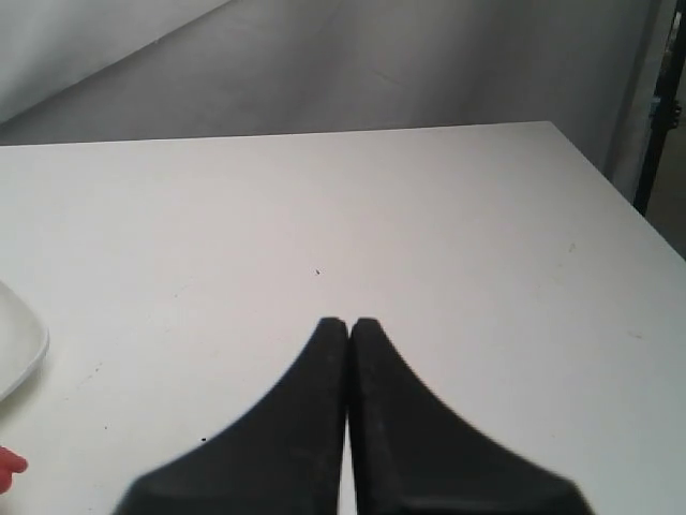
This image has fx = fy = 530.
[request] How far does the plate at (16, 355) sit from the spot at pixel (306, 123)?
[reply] 602 mm.
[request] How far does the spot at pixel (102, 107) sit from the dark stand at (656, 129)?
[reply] 848 mm.
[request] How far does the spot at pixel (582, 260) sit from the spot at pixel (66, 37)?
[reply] 750 mm.
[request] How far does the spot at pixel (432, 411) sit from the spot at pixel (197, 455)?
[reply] 33 mm.
